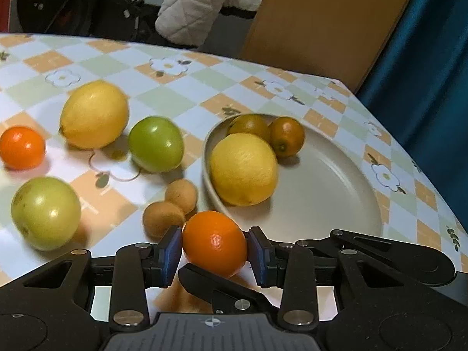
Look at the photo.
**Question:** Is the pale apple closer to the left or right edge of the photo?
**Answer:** Left

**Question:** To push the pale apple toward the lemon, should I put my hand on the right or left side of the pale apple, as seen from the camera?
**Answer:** Left

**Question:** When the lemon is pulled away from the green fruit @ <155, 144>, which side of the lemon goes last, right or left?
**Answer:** Left

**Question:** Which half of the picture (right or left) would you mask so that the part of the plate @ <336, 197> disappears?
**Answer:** Right

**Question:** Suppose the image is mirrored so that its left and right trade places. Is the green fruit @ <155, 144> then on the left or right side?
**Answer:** Right

